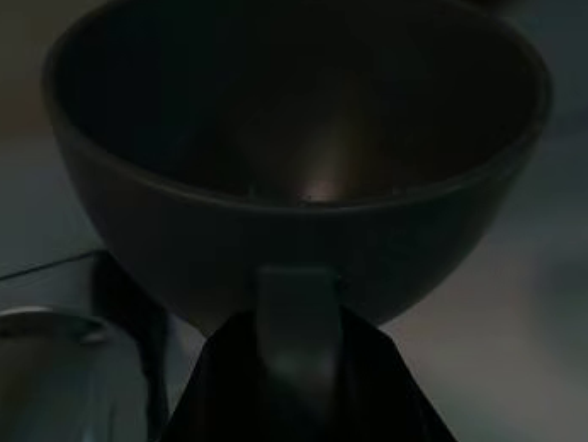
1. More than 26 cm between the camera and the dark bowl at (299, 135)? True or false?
false
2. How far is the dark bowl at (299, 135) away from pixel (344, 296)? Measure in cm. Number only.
8.0
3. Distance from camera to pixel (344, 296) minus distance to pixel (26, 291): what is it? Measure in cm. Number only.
-51.4
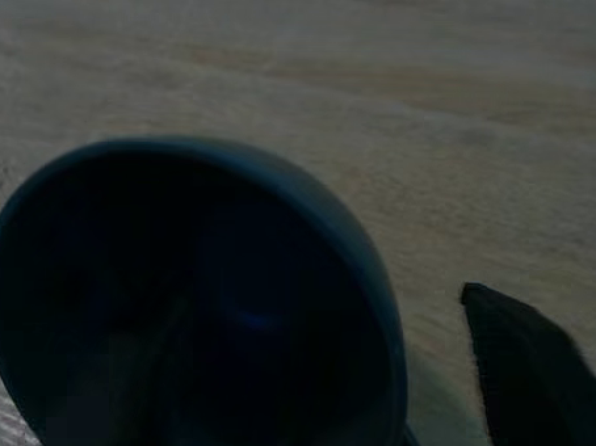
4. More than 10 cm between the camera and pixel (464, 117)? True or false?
true
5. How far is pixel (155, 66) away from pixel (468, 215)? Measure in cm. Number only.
15.4
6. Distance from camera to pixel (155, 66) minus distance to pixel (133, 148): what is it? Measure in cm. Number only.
15.6
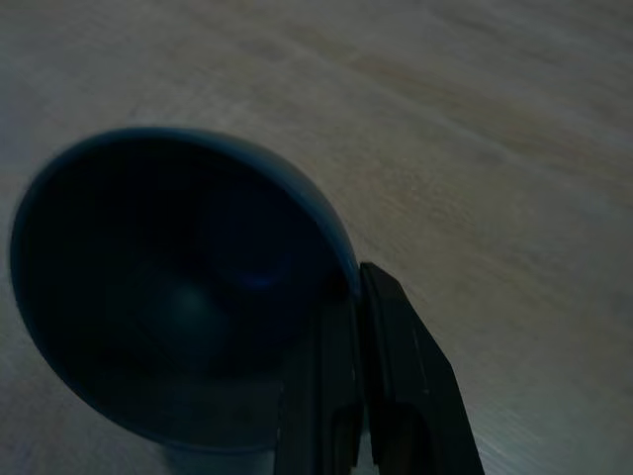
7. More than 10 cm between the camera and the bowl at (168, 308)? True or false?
true
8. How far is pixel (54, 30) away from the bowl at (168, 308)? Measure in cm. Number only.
21.1
